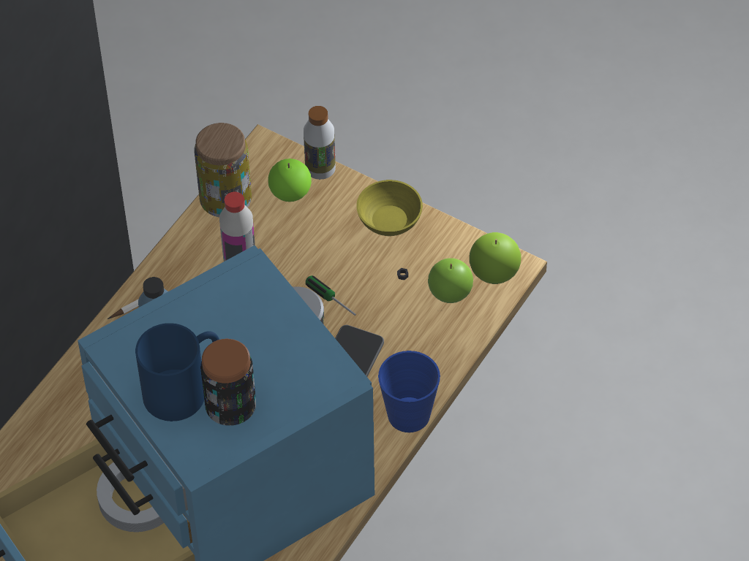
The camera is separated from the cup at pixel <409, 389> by 11.4 feet.
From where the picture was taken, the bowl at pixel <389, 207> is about 12.1 feet away.
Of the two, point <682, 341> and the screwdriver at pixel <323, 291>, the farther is point <682, 341>.
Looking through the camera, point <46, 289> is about 13.6 feet away.
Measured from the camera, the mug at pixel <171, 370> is 10.4 feet away.
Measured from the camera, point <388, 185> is 12.1 feet away.
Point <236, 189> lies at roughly 11.9 feet from the camera.
